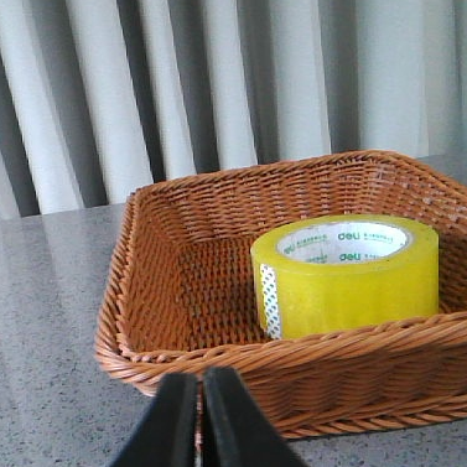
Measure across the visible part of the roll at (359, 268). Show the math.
Real span ≈ 10.4 cm
Edges: (255, 286), (438, 255)
Span in the image = √((438 - 255)² + (286 - 255)²) = 186 px
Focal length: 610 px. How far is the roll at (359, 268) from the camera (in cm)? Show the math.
Depth = focal length × real span / span in the image = 610 × 10.4 / 186 = 34.1 cm
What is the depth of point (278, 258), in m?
0.356
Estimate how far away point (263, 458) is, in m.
0.079
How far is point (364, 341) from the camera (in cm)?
24.8
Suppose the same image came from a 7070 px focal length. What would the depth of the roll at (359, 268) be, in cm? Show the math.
Depth = focal length × real span / span in the image = 7070 × 10.4 / 186 = 395.3 cm
